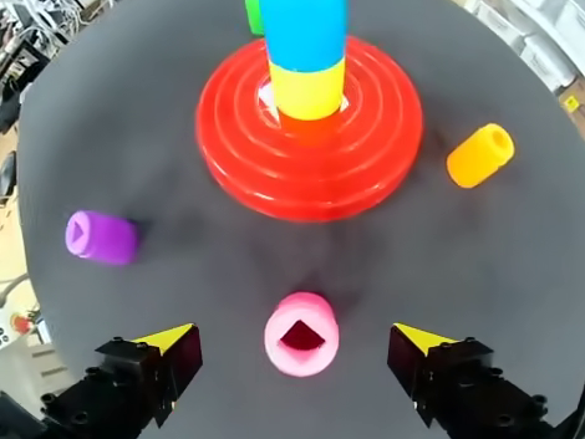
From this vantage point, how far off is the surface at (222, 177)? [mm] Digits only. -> 169
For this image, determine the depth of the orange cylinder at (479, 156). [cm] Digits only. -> 13.8
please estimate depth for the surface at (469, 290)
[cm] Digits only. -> 15.6
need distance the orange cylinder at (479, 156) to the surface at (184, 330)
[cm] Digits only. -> 19.2
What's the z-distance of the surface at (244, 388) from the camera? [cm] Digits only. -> 15.4
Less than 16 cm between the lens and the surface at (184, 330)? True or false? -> true
